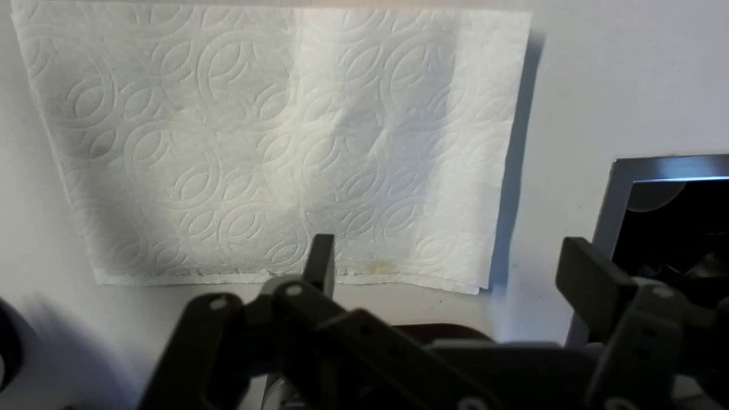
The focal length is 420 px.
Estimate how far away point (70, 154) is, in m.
0.261
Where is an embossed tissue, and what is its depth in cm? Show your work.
Pixel: (274, 142)
Opposite edges: (51, 141), (505, 153)
Size in pixels = √((505 − 51)² + (153 − 141)²) = 454 px
True size ≈ 28.3 cm
Distance = focal length × true size / size in pixels = 420 × 28.3 / 454 = 26.2 cm
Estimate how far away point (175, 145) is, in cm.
26.0
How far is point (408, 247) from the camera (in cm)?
29.7
